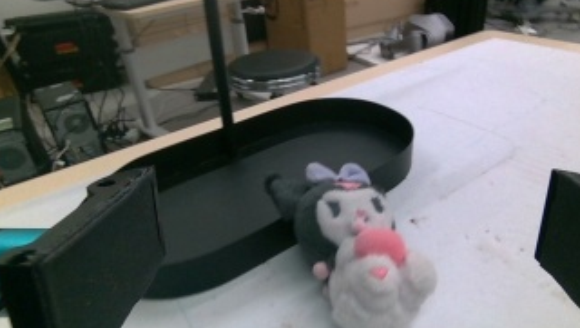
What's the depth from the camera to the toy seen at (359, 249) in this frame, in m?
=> about 0.204 metres
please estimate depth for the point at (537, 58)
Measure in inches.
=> about 22.3 inches
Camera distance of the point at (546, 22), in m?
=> about 3.035 metres
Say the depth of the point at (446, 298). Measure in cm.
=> about 23.2 centimetres
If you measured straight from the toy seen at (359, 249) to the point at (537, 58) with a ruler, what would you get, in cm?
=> about 53.4 centimetres
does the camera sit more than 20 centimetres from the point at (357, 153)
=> yes
